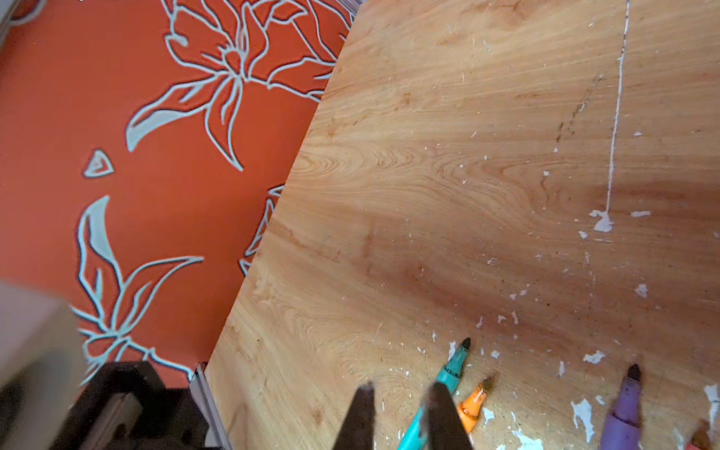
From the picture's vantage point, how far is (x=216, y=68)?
0.65m

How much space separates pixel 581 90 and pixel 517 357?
19.2 cm

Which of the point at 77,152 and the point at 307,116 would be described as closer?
the point at 77,152

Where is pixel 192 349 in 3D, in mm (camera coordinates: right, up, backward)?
(-290, -203, -696)

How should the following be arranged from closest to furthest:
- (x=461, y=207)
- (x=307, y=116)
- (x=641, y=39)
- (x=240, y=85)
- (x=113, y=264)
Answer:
(x=641, y=39) < (x=461, y=207) < (x=113, y=264) < (x=240, y=85) < (x=307, y=116)

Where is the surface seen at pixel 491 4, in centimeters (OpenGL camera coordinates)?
(14.9, 23.4, -37.6)

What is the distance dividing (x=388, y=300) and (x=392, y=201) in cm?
10.6

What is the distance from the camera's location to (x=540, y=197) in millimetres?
254

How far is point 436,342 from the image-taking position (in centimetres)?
29.1

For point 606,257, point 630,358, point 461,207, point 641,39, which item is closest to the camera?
point 630,358

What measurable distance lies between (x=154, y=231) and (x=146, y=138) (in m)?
0.14

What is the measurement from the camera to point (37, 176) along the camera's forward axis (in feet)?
1.83

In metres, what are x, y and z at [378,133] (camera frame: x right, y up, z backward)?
(0.027, 0.117, -0.478)

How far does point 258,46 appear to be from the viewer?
2.213ft

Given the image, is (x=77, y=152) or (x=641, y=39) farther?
(x=77, y=152)

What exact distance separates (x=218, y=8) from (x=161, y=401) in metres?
0.66

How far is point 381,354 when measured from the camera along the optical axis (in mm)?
337

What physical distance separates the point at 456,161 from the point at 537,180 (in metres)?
0.09

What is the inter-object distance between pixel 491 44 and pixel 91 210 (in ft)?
1.99

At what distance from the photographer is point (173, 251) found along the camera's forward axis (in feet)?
2.15

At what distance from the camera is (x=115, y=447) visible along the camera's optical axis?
115mm

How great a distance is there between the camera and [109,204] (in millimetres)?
603

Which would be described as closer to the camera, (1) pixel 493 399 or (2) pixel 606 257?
(2) pixel 606 257
